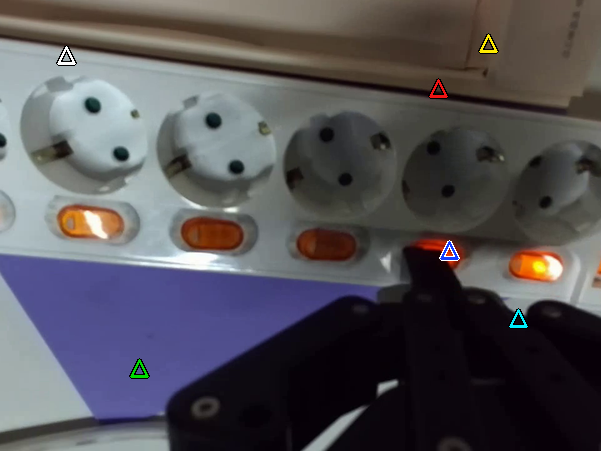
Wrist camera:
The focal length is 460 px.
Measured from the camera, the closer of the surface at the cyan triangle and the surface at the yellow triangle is the surface at the cyan triangle.
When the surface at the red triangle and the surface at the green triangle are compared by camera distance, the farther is the surface at the green triangle.
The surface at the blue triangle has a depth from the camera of 17.0 centimetres.
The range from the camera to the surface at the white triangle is 14.9 centimetres.
